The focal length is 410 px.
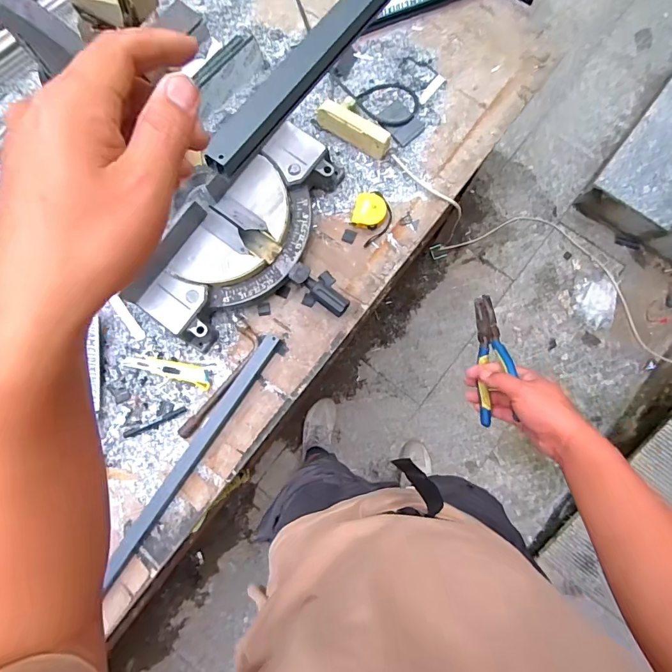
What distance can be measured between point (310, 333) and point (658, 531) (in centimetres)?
59.7

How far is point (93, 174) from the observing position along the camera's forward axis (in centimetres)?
19.0

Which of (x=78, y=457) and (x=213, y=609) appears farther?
(x=213, y=609)

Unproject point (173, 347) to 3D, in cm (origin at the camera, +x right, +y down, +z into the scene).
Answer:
(-33.6, 2.3, 84.9)

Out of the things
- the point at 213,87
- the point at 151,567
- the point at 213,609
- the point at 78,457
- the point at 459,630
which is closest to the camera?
the point at 78,457

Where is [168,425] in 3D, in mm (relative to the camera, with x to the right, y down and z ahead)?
(-336, 179, 825)

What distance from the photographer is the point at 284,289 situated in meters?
0.853

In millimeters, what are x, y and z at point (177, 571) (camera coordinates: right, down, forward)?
(-540, 804, 1401)

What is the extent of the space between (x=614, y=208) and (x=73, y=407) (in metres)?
1.793

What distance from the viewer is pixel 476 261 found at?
1557 millimetres

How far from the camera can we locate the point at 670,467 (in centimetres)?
124.3

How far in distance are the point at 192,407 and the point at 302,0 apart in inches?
37.54

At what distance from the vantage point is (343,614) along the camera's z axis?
0.310 metres

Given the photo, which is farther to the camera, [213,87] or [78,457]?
[213,87]

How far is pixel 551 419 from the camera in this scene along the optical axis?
1.616 ft

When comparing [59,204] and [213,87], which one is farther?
[213,87]

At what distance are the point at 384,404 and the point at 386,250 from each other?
30.33 inches

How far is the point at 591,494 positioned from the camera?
45.0 cm

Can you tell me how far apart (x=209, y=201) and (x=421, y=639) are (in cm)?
77.2

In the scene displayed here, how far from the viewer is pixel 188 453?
0.809 meters

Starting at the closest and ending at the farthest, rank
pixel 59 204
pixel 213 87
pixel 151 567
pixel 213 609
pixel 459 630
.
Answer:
pixel 59 204
pixel 459 630
pixel 151 567
pixel 213 87
pixel 213 609

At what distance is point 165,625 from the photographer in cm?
140.5

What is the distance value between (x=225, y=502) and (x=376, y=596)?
1.222 metres
